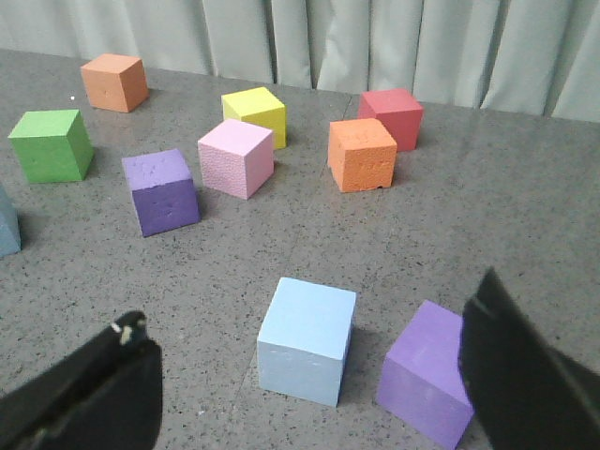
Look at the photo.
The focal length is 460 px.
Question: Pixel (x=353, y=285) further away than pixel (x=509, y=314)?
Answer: yes

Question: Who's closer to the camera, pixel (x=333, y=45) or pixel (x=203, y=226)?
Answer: pixel (x=203, y=226)

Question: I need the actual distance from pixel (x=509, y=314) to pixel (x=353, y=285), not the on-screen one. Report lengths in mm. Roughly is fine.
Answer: 326mm

